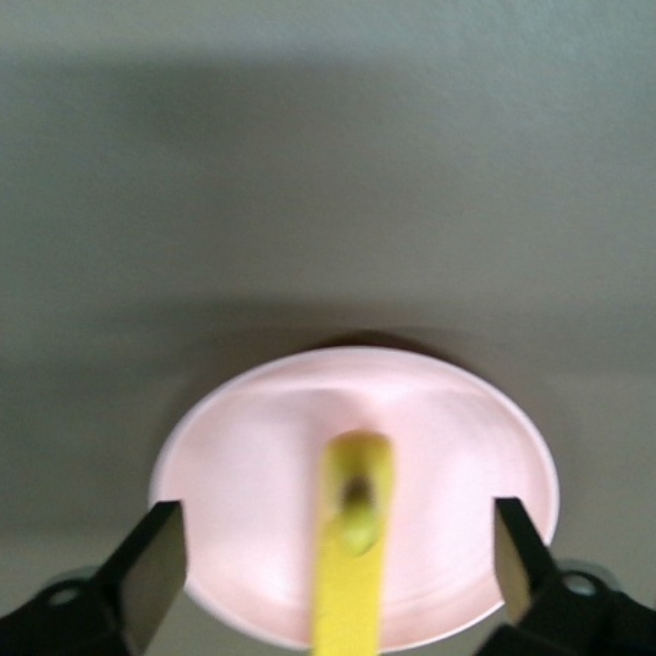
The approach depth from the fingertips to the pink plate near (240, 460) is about 0.112 meters.
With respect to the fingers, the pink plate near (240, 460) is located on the left.
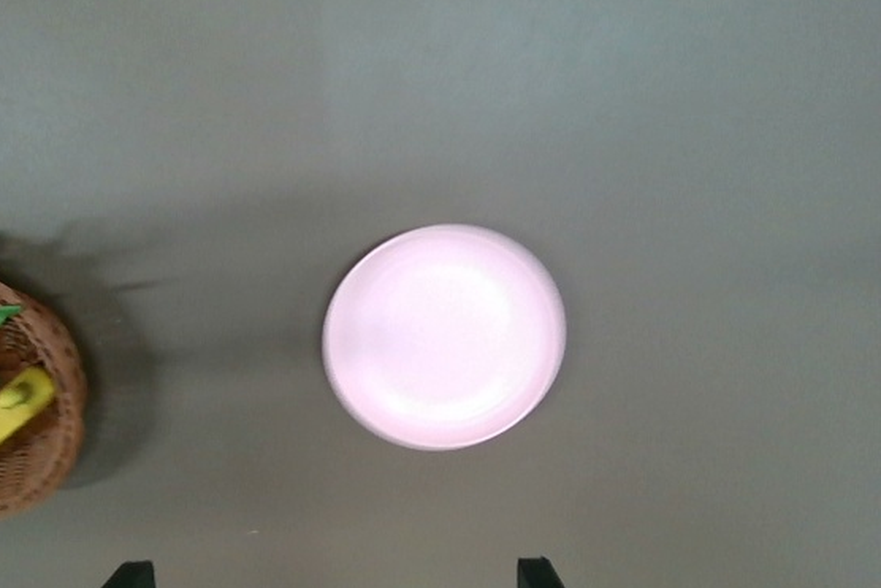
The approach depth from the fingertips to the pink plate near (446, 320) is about 0.371 meters.
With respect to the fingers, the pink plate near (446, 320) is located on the right.
